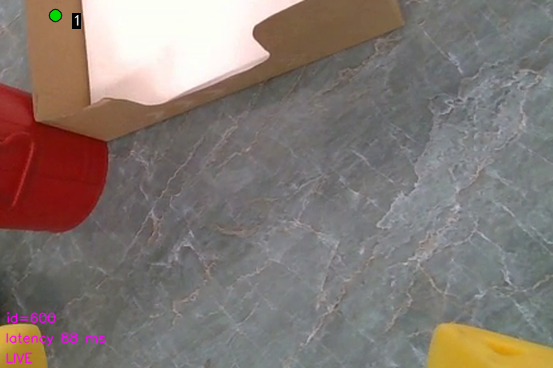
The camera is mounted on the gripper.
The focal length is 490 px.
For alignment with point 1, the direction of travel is left.
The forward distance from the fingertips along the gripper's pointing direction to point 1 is 10.7in.
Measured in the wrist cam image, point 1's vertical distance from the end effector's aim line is 0.7in up.
